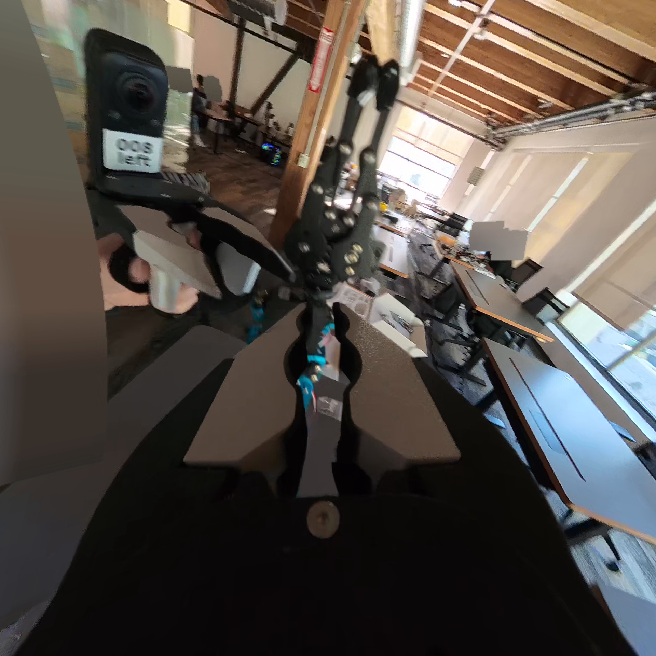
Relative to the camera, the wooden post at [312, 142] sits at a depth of 2.98 meters.
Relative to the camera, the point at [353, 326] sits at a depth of 0.11 meters.
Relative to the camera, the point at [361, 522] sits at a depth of 0.05 meters.
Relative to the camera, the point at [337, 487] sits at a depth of 0.44 meters.
